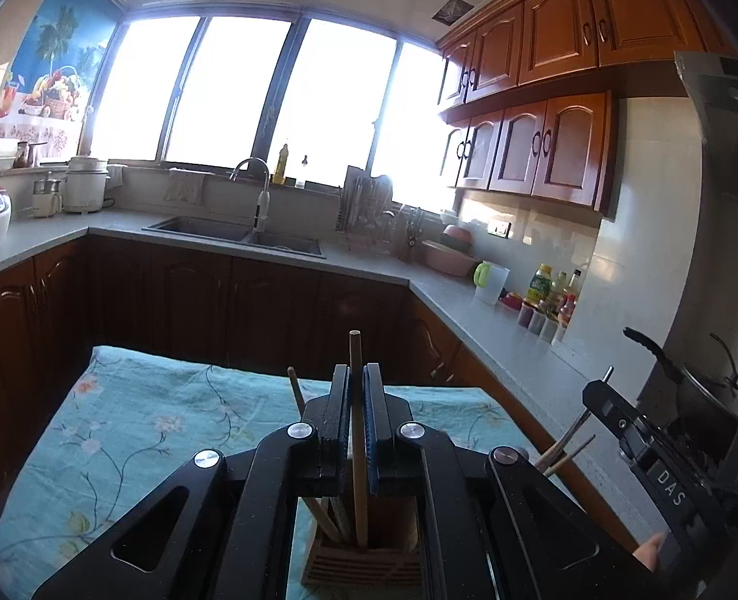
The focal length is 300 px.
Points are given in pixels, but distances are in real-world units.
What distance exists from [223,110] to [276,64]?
43.4 cm

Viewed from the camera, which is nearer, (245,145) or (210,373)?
(210,373)

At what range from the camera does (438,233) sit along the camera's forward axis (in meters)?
1.674

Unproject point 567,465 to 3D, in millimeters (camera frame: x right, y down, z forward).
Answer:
(372, 304, 411)

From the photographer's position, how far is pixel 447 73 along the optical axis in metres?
1.386

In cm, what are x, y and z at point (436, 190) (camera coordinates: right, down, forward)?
(45.0, -71.8, 188.1)

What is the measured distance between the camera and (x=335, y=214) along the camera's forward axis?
1.573m

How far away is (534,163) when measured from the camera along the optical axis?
92.4 cm

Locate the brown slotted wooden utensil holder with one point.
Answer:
[363, 560]

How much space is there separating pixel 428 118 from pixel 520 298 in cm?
127.8

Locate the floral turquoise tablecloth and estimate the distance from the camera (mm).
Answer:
(122, 440), 256 mm

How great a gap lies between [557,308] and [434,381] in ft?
1.844

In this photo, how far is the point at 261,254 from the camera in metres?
1.071

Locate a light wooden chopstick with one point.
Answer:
(357, 415)

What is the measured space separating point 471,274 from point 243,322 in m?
1.165

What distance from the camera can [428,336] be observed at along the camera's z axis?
101.8cm

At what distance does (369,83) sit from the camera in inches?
61.23

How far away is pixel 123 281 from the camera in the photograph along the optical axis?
37.41 inches

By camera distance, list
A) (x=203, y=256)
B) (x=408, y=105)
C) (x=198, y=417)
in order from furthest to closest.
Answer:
1. (x=408, y=105)
2. (x=203, y=256)
3. (x=198, y=417)

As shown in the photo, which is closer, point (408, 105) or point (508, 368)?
point (508, 368)
